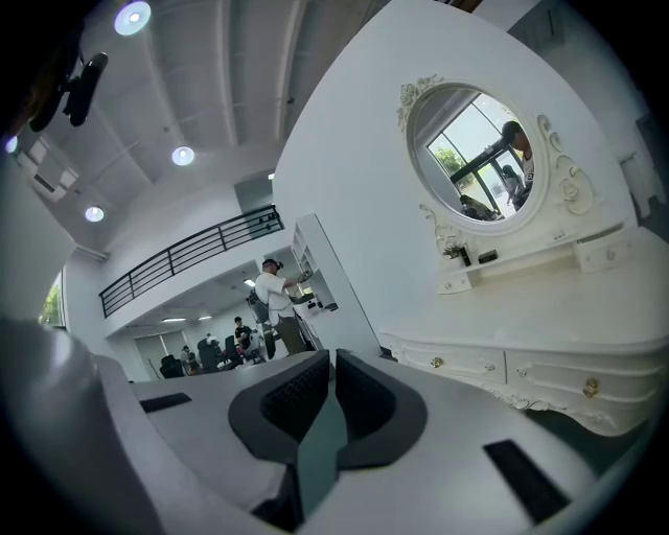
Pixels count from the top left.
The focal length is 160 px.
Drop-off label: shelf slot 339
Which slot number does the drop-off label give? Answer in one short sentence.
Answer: The label gives slot 339.
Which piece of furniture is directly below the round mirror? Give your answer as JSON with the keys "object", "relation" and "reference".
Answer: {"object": "white dressing table", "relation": "below", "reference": "round mirror"}
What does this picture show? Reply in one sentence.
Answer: A wide-angle view past a gripper's dark jaws shows a white dressing table with an ornate round mirror in a bright, high-ceilinged room where several people are in the background.
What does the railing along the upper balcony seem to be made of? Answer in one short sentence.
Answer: It seems to be made of dark-painted metal.
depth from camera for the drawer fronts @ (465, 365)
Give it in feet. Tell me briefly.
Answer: Along the camera's viewing axis, the drawer fronts @ (465, 365) is 1.0 feet out.
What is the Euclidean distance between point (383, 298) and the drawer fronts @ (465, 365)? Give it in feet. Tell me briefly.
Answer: The distance separating point (383, 298) and the drawer fronts @ (465, 365) is roughly 3.3 feet.
